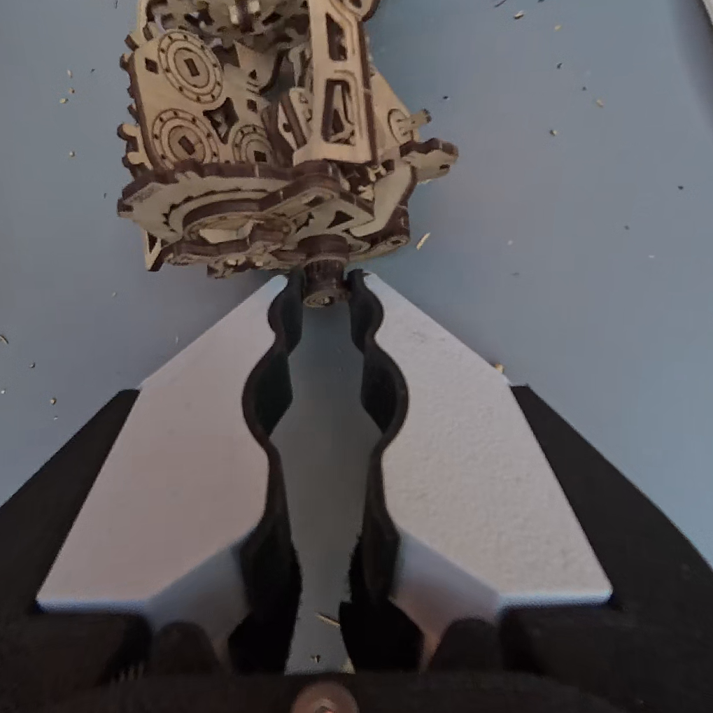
Distance from camera: which is greater, the grey table at pixel (572, 164) or the point at (112, 437)?
Answer: I think the grey table at pixel (572, 164).
quick q: the small round knob at pixel (322, 287) under 7 cm from the cam? Reply YES or NO.
Answer: NO
How far off is the point at (19, 594) from whoever took this picture?
Answer: The depth is 6.4 cm.
Which is nearer in depth, the point at (197, 584) or the point at (359, 0)?
Answer: It looks like the point at (197, 584) is nearer.
what is distance of the point at (703, 234) to the camera
Answer: About 14.1 cm from the camera.
Please report the distance between the lens and the point at (47, 181).
Answer: 20.4 cm, roughly.
i need the depth for the point at (144, 122)
Answer: Estimated at 12.2 cm.
